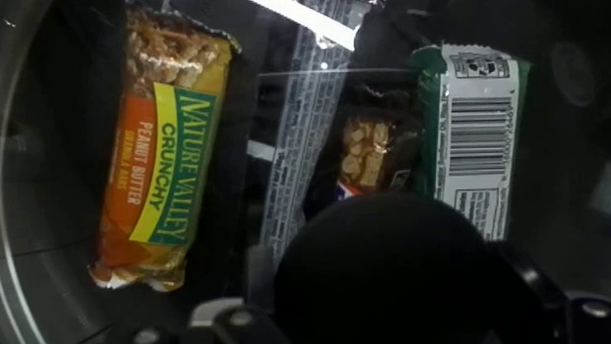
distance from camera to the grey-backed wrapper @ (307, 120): 24.6 cm.
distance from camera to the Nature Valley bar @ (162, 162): 24.3 cm.
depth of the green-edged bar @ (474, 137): 25.6 cm.
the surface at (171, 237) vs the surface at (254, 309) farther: The surface at (171, 237).
